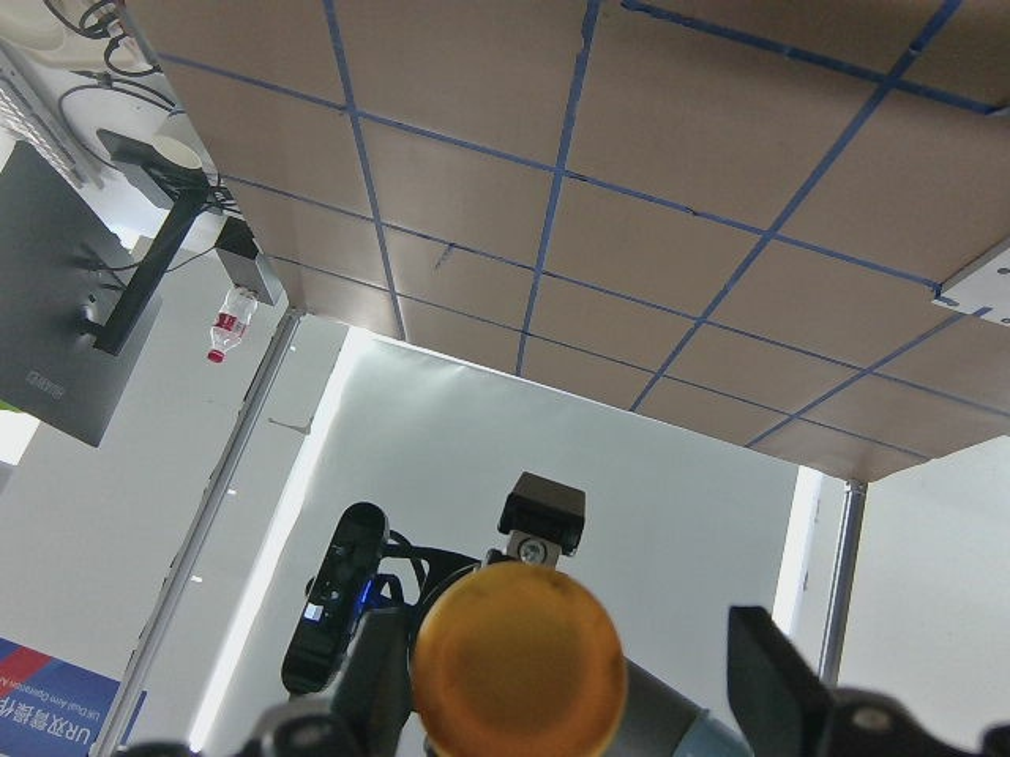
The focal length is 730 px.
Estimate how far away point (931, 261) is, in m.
0.76
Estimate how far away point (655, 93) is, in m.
0.66
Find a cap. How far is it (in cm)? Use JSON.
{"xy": [516, 666], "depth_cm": 15.0}
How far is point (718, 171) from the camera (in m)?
0.73
